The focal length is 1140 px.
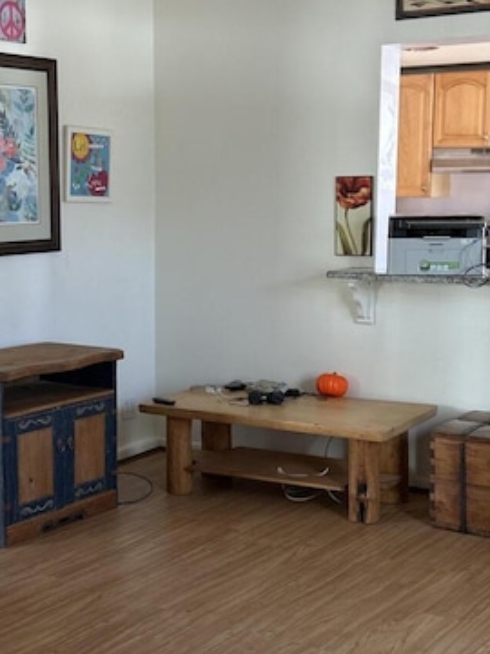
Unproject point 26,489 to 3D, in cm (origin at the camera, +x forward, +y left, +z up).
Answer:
(460, 89, -66)

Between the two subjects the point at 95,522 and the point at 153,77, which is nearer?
the point at 95,522

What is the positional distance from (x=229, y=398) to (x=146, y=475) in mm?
655

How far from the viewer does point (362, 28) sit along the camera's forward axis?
534cm

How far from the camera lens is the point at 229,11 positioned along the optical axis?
5691mm

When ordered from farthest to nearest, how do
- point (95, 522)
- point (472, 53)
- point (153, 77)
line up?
point (472, 53) → point (153, 77) → point (95, 522)

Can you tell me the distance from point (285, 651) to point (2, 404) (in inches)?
62.4

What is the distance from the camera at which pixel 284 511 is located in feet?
16.7

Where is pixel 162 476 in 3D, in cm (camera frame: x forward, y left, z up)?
(564, 41, -74)

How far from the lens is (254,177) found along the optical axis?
5.70 metres

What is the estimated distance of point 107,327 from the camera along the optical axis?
5.77m

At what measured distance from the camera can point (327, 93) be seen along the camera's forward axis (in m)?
5.46

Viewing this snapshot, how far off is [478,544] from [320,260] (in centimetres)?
162

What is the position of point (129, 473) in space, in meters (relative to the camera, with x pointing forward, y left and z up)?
(5.71, 0.58, -0.73)

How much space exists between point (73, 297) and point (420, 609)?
2.42 m

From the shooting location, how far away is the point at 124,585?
162 inches

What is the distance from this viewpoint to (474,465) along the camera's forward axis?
4667 millimetres

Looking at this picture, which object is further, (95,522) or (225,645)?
(95,522)

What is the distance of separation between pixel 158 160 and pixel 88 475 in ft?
6.16

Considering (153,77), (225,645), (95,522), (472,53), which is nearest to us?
(225,645)

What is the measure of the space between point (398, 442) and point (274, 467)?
0.59m

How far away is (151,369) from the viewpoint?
6.14m
